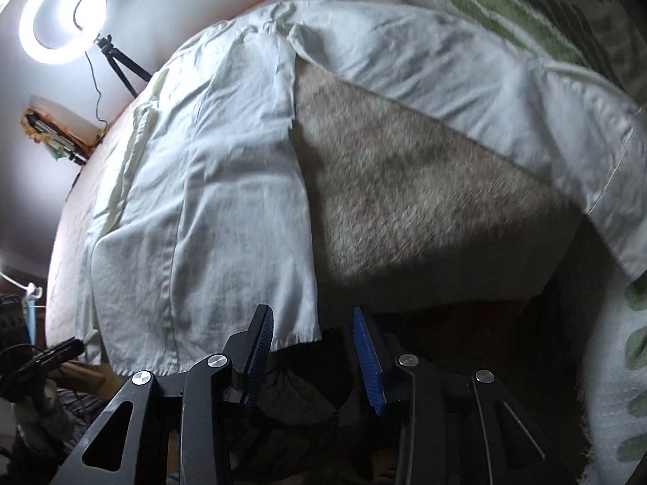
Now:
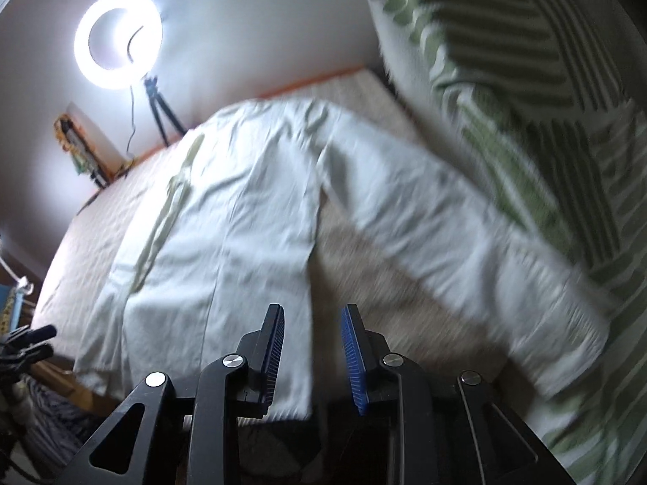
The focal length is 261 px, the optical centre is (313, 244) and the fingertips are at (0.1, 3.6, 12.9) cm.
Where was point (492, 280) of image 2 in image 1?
[541, 111]
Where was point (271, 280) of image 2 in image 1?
[248, 162]
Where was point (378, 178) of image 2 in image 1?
[361, 32]
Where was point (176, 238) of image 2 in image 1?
[146, 167]
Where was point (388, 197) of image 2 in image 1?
[377, 44]
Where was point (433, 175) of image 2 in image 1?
[428, 18]
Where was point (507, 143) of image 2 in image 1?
out of view
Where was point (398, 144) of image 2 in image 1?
[379, 5]
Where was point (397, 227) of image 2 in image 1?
[397, 69]
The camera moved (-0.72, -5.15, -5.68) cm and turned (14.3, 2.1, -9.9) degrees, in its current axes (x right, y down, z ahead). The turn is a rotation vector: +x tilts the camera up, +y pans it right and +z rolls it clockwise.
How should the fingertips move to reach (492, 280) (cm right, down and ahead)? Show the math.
Match in image 1: (541, 111)
Lens distortion: too large to triangulate
Depth by eye ≈ 15.4 cm
Right of the camera ≈ 12.9 cm
Down from the camera ≈ 2.6 cm
From the fingertips = (right, down, depth) - fingertips = (12.9, 2.6, 15.4) - (0.1, 3.6, 12.9) = (12.8, -1.0, 2.5) cm
Between the fingers? no
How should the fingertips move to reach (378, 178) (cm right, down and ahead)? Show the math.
Match in image 1: (361, 32)
Lens distortion: too large to triangulate
Depth by eye ≈ 24.4 cm
Right of the camera ≈ 6.3 cm
Down from the camera ≈ -6.4 cm
From the fingertips = (right, down, depth) - fingertips = (6.3, -6.4, 24.4) - (0.1, 3.6, 12.9) = (6.2, -10.0, 11.5) cm
Between the fingers? no
